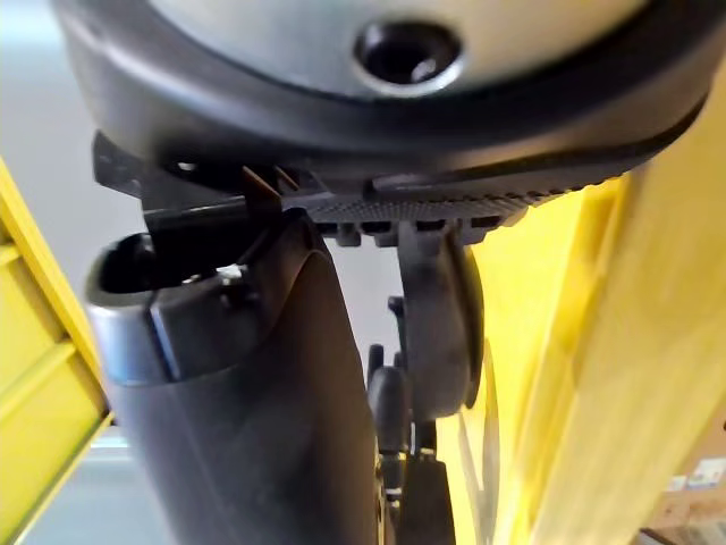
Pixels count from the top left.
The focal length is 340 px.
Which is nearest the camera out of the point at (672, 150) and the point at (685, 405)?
the point at (672, 150)
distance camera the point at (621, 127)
5.3 centimeters
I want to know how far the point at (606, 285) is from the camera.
7.4 centimeters
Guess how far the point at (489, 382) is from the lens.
16.6 centimeters
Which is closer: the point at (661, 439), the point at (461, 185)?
the point at (461, 185)
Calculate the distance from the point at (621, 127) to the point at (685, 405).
7.9 centimeters
